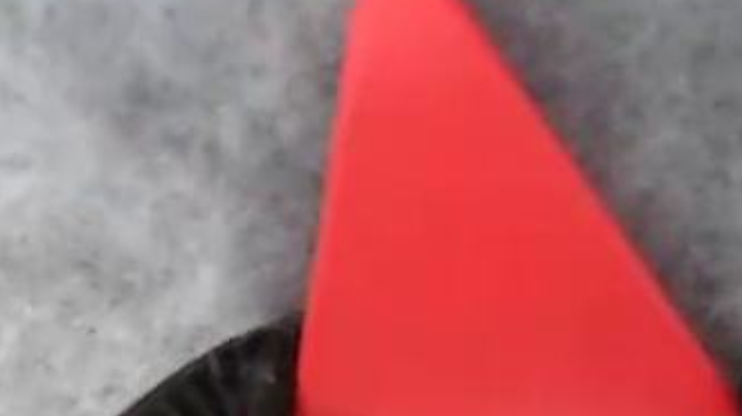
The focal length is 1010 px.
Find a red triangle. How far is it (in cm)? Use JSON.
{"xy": [504, 374], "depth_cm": 10.8}
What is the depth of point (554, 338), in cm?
10.6
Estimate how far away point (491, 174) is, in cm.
9.8
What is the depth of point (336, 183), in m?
0.100
